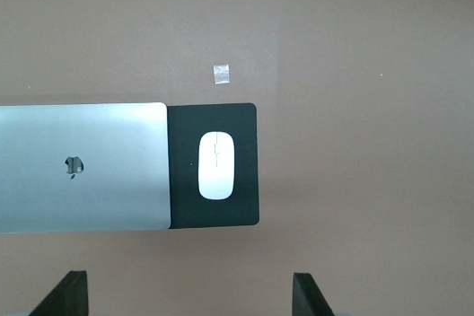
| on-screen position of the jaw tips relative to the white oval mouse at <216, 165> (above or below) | Below |
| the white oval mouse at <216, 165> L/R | Right |
